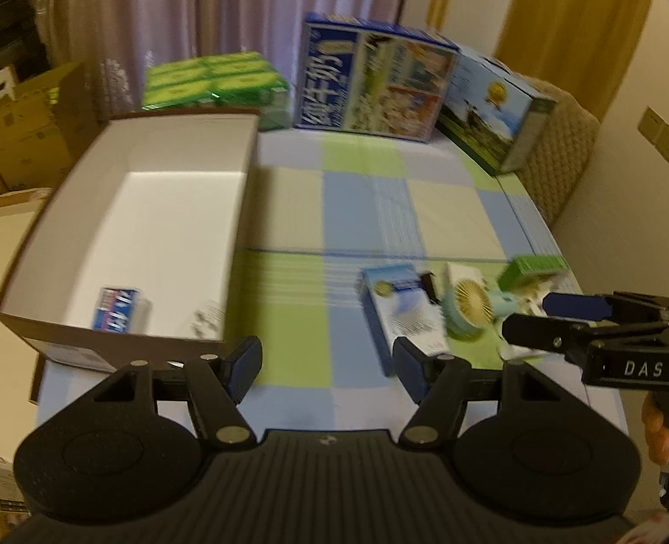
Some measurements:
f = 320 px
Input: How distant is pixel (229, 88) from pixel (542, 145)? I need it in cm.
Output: 82.0 cm.
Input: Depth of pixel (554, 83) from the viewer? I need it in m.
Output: 0.615 m.
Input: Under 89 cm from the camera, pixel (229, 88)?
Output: Yep.
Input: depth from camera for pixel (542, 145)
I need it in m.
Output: 0.725 m.
